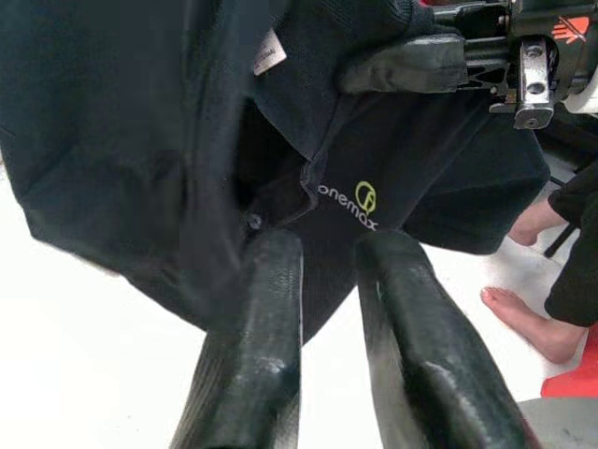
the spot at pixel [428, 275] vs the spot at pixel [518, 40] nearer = spot at pixel [428, 275]
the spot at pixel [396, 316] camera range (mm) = 61
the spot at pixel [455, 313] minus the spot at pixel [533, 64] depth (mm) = -117
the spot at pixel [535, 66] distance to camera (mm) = 178
